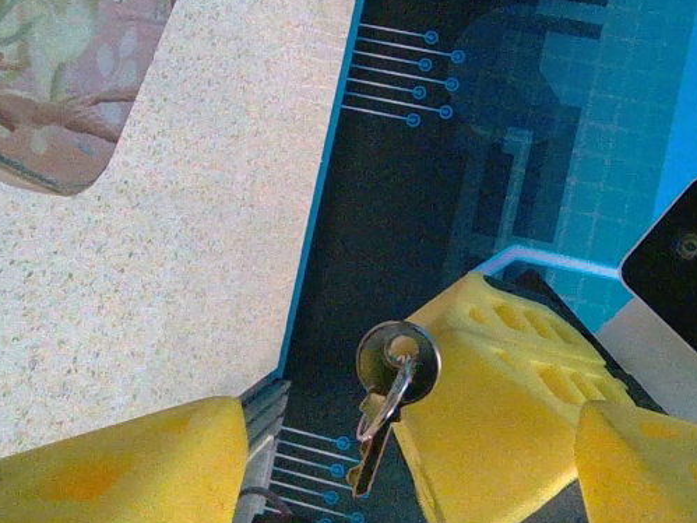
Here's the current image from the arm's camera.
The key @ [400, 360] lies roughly 11 mm from the fingertips.
